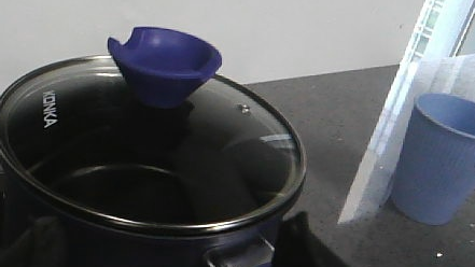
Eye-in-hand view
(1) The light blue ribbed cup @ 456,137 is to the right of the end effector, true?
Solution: yes
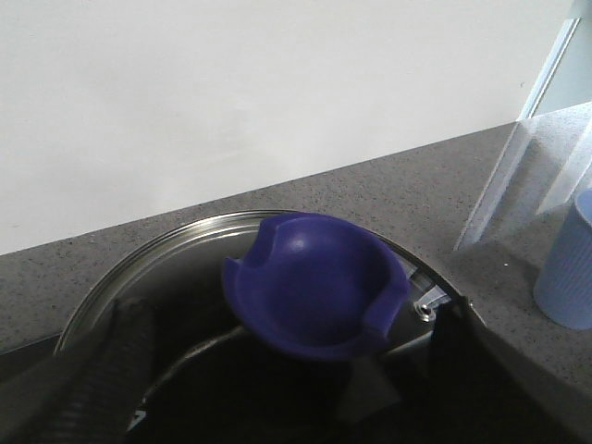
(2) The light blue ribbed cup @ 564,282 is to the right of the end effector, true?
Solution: yes
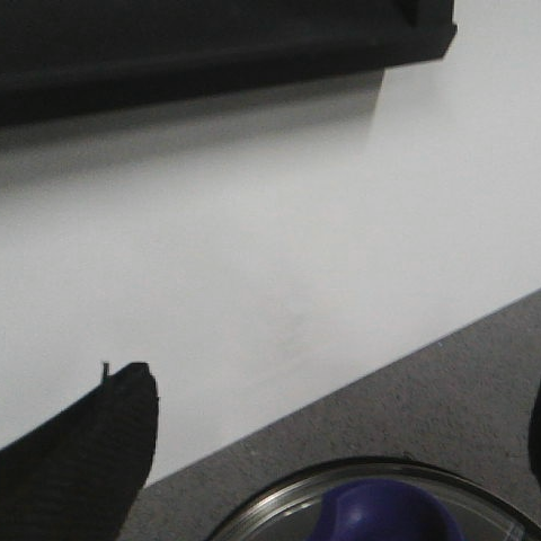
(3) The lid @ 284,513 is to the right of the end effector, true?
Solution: no
